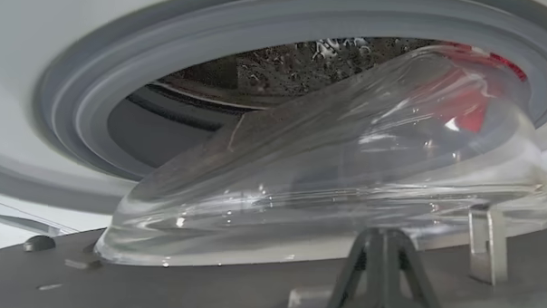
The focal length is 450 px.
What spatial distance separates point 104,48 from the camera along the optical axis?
22.0 cm

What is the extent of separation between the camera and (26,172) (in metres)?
0.366

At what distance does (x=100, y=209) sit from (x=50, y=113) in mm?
144

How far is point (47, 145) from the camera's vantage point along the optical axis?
1.063 feet

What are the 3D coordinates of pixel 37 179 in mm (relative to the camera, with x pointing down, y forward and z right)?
(22, 374, -172)

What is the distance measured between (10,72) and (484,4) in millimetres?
211

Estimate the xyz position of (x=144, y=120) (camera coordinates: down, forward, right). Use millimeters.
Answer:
(-24, 387, -98)

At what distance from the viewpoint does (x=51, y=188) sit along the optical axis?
1.255 ft

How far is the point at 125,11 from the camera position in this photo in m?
0.195

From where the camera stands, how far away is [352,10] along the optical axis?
17.6 centimetres

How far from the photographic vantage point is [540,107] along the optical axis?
0.253 m

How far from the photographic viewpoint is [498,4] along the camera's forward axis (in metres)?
0.178

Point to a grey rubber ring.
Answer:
[77,94]
